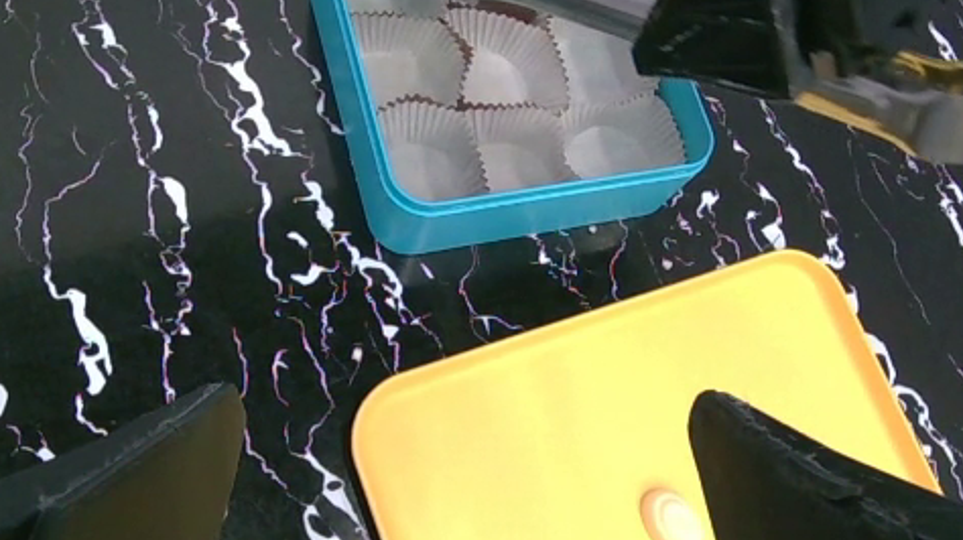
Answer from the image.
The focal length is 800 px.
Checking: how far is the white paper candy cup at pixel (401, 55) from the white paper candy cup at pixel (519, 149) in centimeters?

8.5 cm

